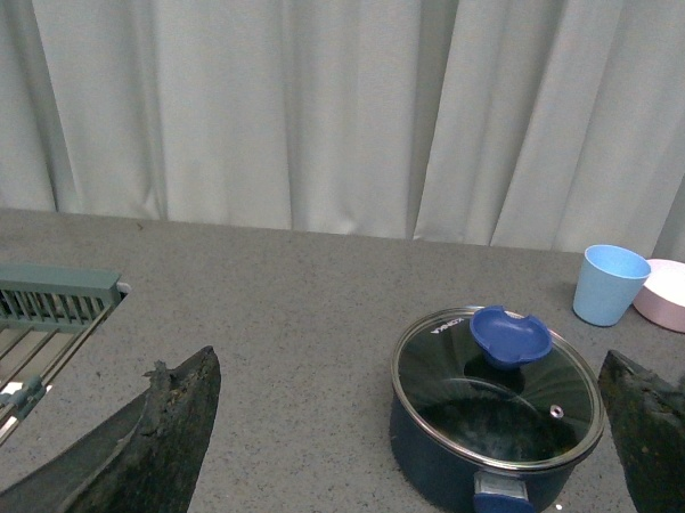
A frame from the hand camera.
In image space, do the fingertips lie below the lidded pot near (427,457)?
No.
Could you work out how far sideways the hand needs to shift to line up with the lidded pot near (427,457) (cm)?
3.7 centimeters right.
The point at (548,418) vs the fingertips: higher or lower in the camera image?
Lower.
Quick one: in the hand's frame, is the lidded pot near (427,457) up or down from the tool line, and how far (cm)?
21.2 centimeters down.
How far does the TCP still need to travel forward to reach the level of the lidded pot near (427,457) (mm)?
145 millimeters.
